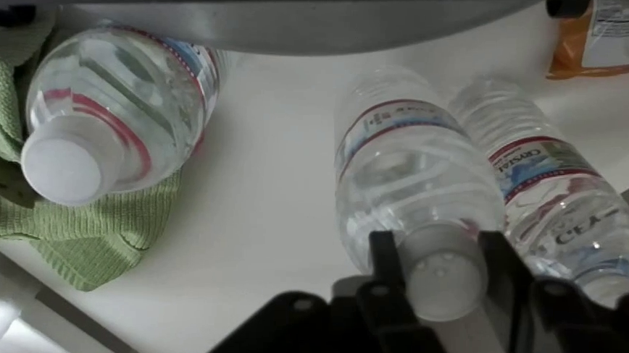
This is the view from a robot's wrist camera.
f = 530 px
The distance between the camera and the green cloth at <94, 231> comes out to 35.3 cm.
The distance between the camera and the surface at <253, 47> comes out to 20.1 cm.
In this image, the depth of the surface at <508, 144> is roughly 26.7 cm.
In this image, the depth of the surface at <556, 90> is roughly 34.6 cm.
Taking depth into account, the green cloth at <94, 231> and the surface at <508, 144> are 26.2 cm apart.
